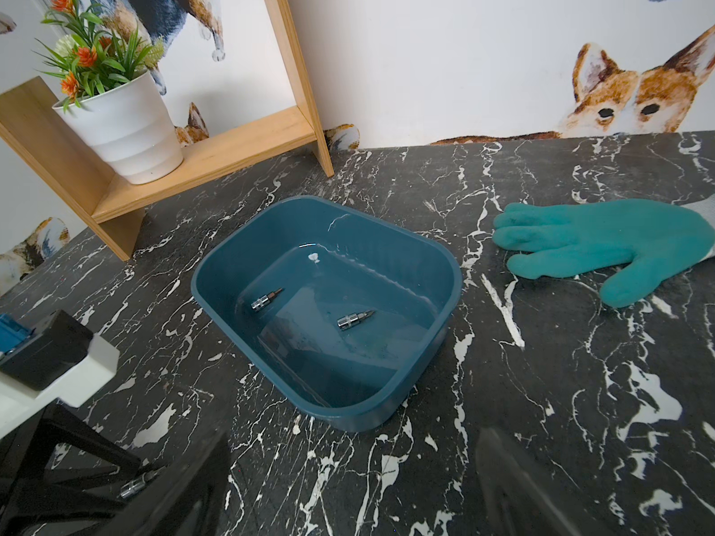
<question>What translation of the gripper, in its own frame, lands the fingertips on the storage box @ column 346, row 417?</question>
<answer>0.006 m left, 0.067 m down, 0.064 m forward</answer>
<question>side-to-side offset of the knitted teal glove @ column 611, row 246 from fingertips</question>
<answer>0.233 m right</answer>
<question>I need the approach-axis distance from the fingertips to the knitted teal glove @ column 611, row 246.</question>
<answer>approximately 0.194 m</answer>
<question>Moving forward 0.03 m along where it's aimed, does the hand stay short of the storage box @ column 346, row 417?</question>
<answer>yes</answer>
